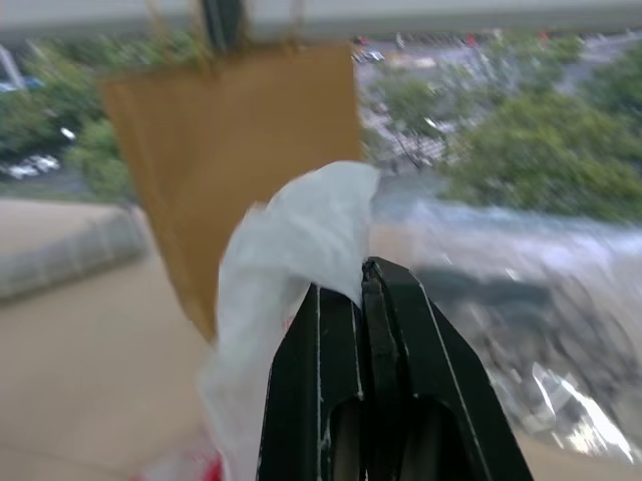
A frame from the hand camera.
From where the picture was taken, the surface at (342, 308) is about 70 millimeters away.
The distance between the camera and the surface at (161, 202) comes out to 291 millimeters.
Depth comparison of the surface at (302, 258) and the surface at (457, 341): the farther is the surface at (302, 258).
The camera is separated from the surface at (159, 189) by 287 millimeters.
